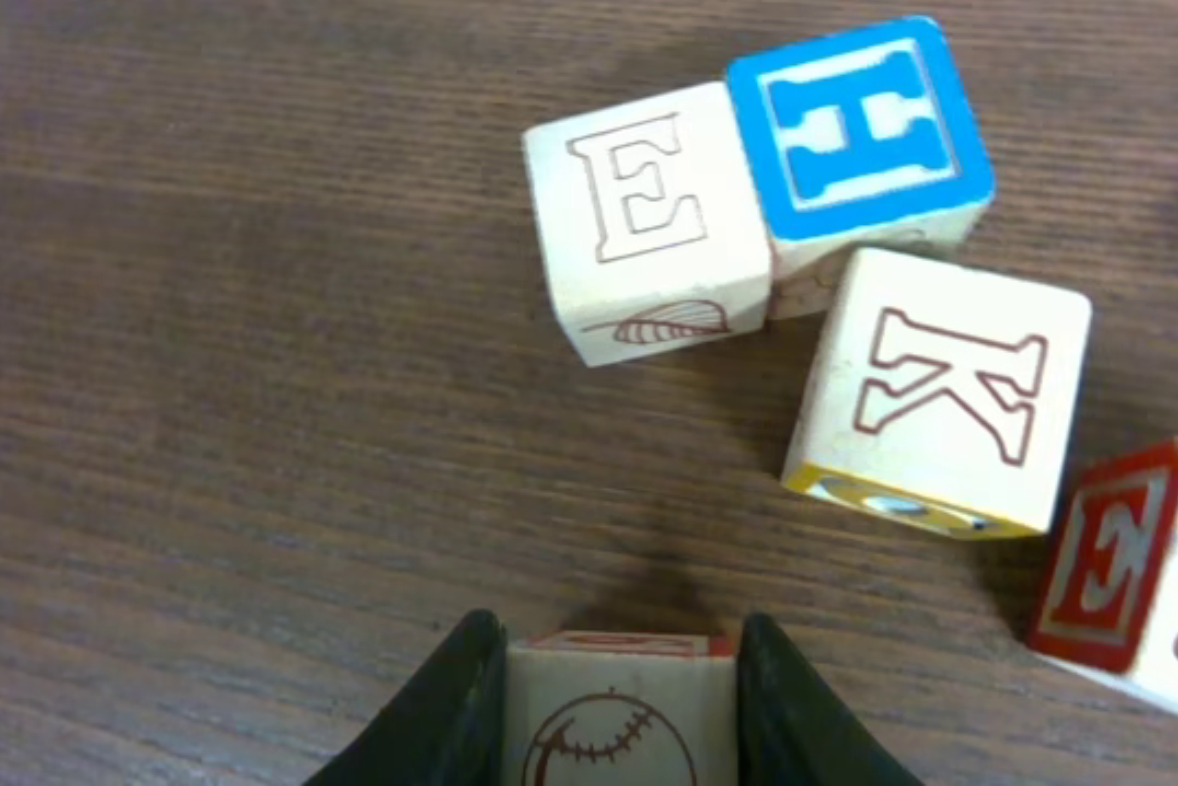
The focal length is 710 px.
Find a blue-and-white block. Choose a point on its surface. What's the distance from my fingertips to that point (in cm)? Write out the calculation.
Where the fingertips would meet: pixel (614, 650), depth ≈ 9.5 cm
Blue-and-white block: pixel (857, 121), depth ≈ 9.9 cm
Ahead = object depth - fingertip depth = 9.9 - 9.5 = 0.4 cm
Right of the fingertips ≈ 3.4 cm
Down from the fingertips ≈ -7.2 cm
Distance = √(ahead² + right² + down²) = √(0.4² + 3.4² + (-7.2)²) = 8.0 cm
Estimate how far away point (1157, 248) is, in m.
0.120
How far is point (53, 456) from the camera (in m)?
0.140
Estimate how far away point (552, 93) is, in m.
0.144
